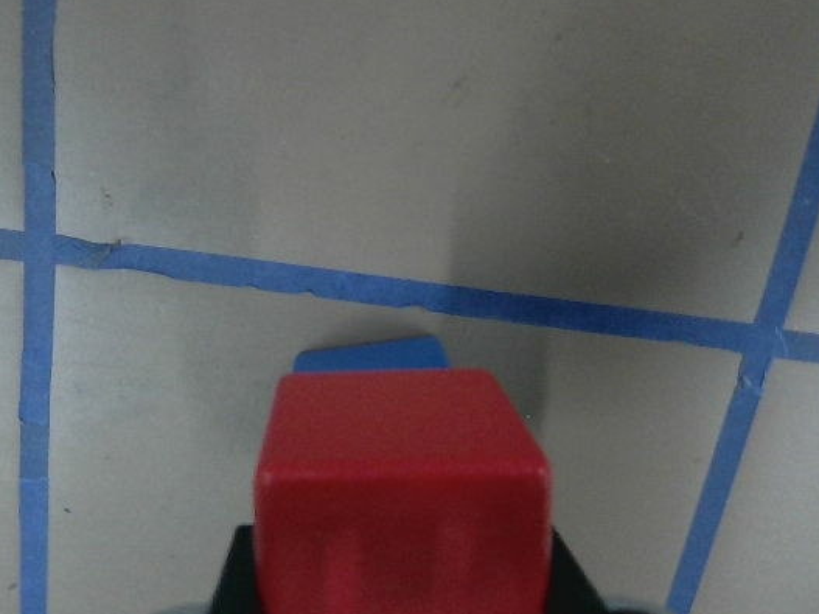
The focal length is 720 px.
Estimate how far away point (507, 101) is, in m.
0.217
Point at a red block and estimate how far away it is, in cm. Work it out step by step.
Location: (403, 481)
Opposite edges: (255, 522), (549, 522)
Span in pixels = 549 - 255 = 294 px
Physical span ≈ 5.0 cm
Depth = focal length × physical span / span in pixels = 720 × 5.0 / 294 = 12.2 cm
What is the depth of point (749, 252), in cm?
22.9
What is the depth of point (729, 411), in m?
0.245
